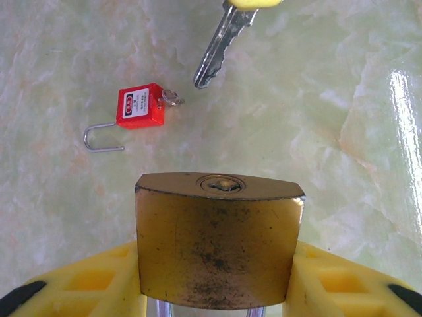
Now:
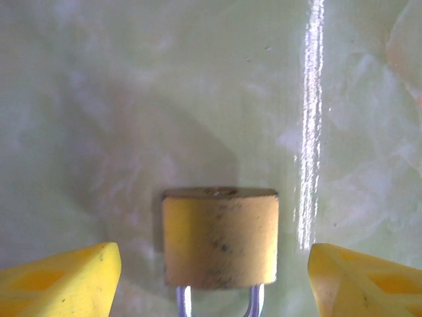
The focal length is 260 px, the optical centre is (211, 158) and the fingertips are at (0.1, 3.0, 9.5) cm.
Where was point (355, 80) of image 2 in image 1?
[324, 161]
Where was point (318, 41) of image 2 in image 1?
[299, 145]
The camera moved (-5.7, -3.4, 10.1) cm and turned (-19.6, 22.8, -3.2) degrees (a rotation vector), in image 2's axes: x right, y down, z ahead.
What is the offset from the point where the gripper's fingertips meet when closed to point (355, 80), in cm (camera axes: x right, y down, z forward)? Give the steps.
Match in image 1: (324, 161)
Lens distortion: small
Corrected for the turn = (324, 161) rotated by (19.6, -22.8, 3.2) degrees = (218, 75)
Disparity in x = 218 - 355 = -137 px
Pixels from centre = 218 - 211 = 7 px
Depth = (focal length * move right - pixels from centre * move ahead) / disparity = (260 * (-5.7) - 7 * 10.1) / (-137) = (-1482 - 70.7) / (-137) = -1552.7 / (-137) = 11.3 cm
Right of the camera = (x - centre x) * depth / focal length = (355 - 211) * 11.3 / 260 = 6.3 cm
Down from the camera = (y - centre y) * depth / focal length = (80 - 158) * 11.3 / 260 = -3.4 cm
Offset = (right, down, depth) - fingertips = (6.3, -3.4, 11.3) - (0.1, 3.0, 9.5) = (6.2, -6.4, 1.8) cm
Between the fingers? no
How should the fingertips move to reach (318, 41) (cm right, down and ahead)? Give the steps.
Match in image 1: (299, 145)
Lens distortion: small
Corrected for the turn = (299, 145) rotated by (19.6, -22.8, 3.2) degrees = (197, 55)
Disparity in x = 197 - 318 = -121 px
Pixels from centre = 197 - 211 = -14 px
Depth = (focal length * move right - pixels from centre * move ahead) / disparity = (260 * (-5.7) - (-14) * 10.1) / (-121) = (-1482 - (-141.4)) / (-121) = -1340.6 / (-121) = 11.1 cm
Right of the camera = (x - centre x) * depth / focal length = (318 - 211) * 11.1 / 260 = 4.6 cm
Down from the camera = (y - centre y) * depth / focal length = (41 - 158) * 11.1 / 260 = -5.0 cm
Offset = (right, down, depth) - fingertips = (4.6, -5.0, 11.1) - (0.1, 3.0, 9.5) = (4.5, -8.0, 1.6) cm
Between the fingers? no
